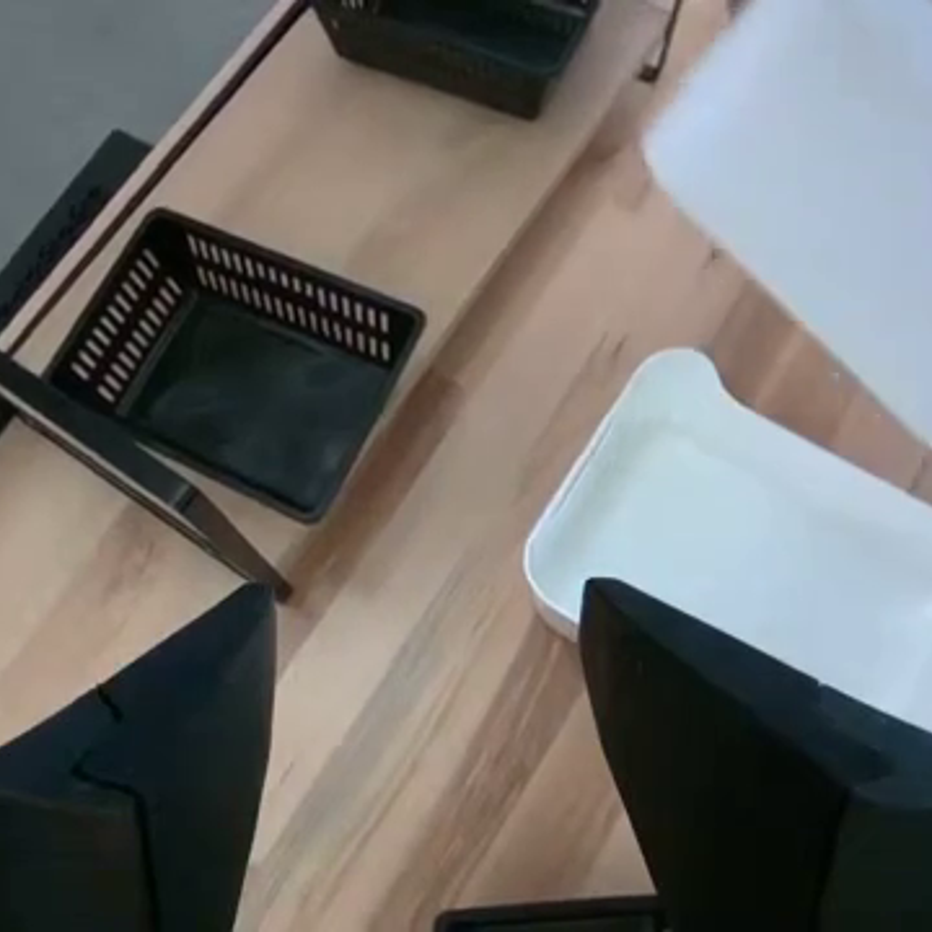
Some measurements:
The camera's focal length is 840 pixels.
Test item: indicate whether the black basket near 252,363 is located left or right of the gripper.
left
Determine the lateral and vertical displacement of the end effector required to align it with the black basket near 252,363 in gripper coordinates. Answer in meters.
0.065 left and 0.044 down
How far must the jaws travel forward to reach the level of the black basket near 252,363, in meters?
0.355
